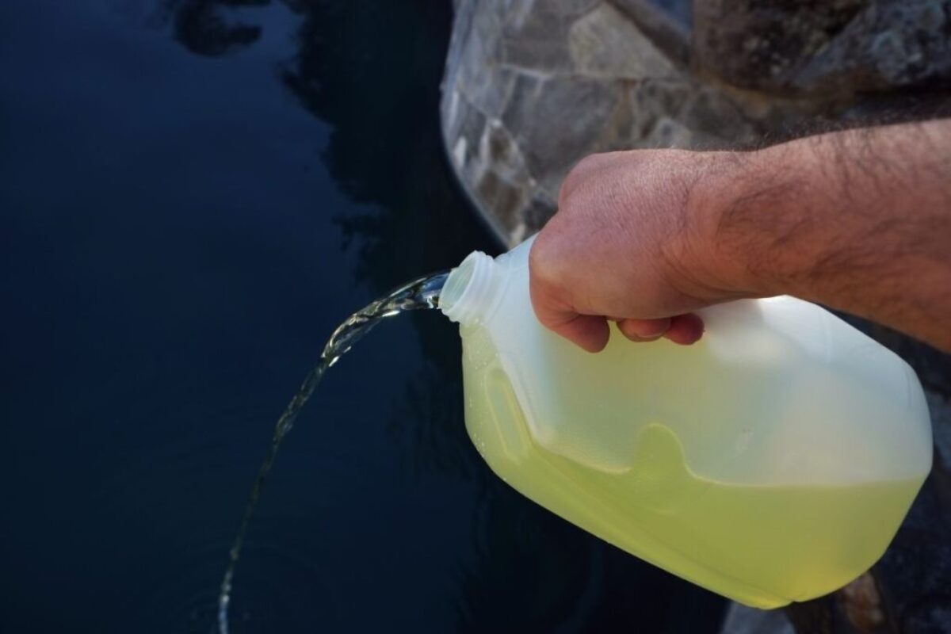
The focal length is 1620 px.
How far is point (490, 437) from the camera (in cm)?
82.2
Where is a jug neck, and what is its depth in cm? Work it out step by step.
Pixel: (471, 289)
Edge pixels: (453, 320), (489, 256)
Size in the image = √((489 - 453)² + (320 - 256)²) = 73 px
Actual size ≈ 3.7 cm
Distance from the camera = focal length × actual size / size in the image = 1620 × 3.7 / 73 = 82.1 cm
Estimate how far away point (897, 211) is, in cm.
62.1
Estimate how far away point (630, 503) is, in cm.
81.1
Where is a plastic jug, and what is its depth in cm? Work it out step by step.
Pixel: (699, 434)
Edge pixels: (463, 370), (912, 495)
Size in the image = √((912 - 463)² + (495 - 370)²) = 466 px
Actual size ≈ 22.8 cm
Distance from the camera = focal length × actual size / size in the image = 1620 × 22.8 / 466 = 79.3 cm
